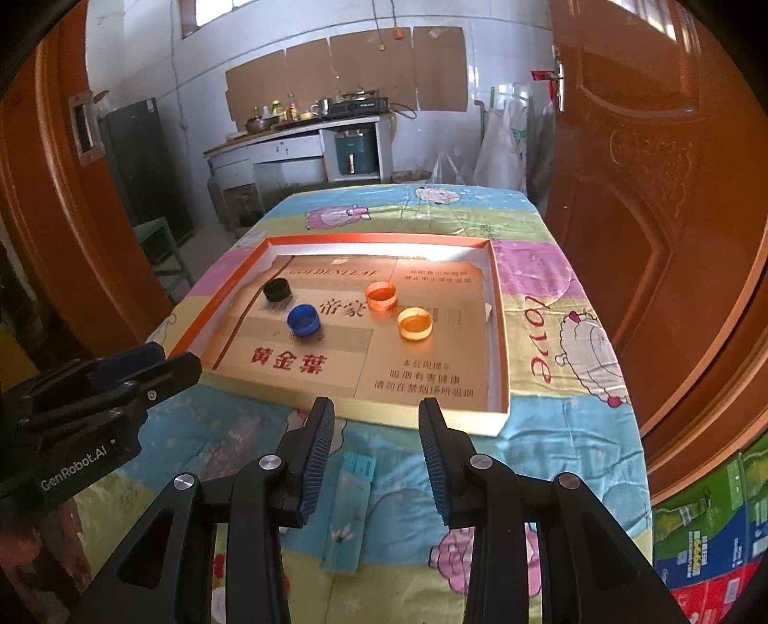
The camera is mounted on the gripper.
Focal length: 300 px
Q: If the dark orange cap near (381, 295) and the shallow orange-rimmed box lid are sorted by x with reverse=False, which ends up last, the dark orange cap near (381, 295) or the shallow orange-rimmed box lid?
A: The shallow orange-rimmed box lid
Q: With zero at the image's left edge, would a horizontal ruler reading at the shallow orange-rimmed box lid exceed one at the dark orange cap near (381, 295)?
A: Yes
Q: Would an on-camera flash light the pale green sachet near (349, 509) more strongly than the shallow orange-rimmed box lid?
A: Yes
